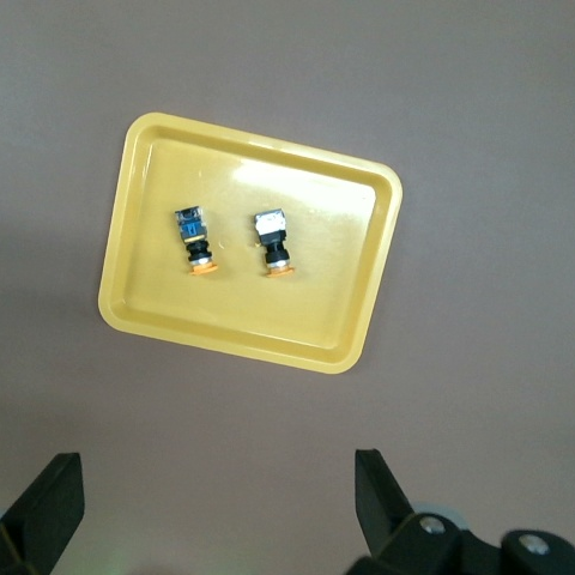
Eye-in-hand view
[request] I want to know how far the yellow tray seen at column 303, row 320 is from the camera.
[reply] Approximately 60.0 cm
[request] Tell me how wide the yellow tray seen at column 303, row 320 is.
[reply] Approximately 33.0 cm
